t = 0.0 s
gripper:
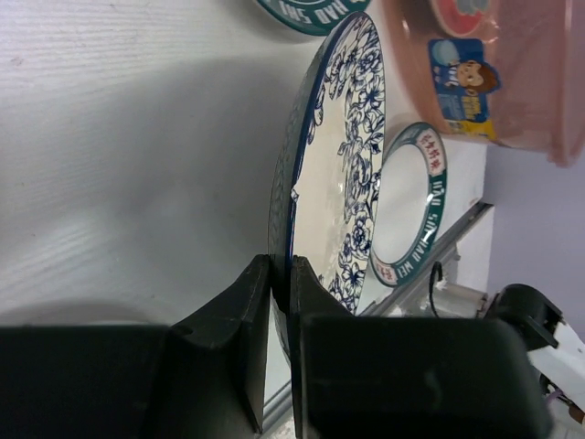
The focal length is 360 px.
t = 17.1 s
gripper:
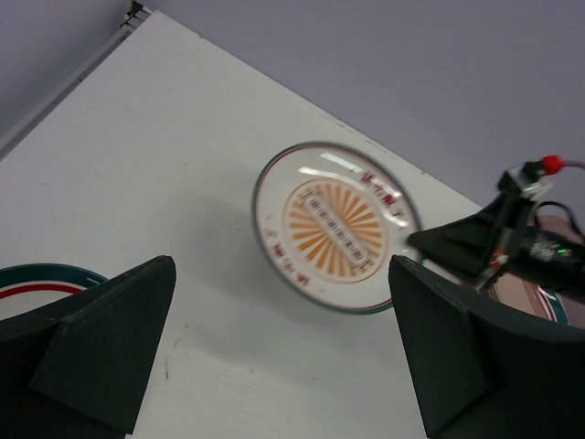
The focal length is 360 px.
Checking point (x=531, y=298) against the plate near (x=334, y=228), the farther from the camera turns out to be point (x=531, y=298).
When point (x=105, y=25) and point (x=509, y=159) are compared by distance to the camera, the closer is point (x=105, y=25).
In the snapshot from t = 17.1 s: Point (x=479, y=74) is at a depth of 65.3 cm.
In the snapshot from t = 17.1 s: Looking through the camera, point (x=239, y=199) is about 52.4 cm away.
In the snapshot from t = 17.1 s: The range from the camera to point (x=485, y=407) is 7.6 cm.
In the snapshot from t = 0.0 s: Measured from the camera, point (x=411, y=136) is 41.3 cm away.
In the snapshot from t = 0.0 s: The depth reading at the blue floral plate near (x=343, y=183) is 23.8 cm.
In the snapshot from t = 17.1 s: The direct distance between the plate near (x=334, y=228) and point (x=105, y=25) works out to 52.7 cm.
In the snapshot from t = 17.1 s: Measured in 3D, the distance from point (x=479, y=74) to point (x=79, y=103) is 66.7 cm.
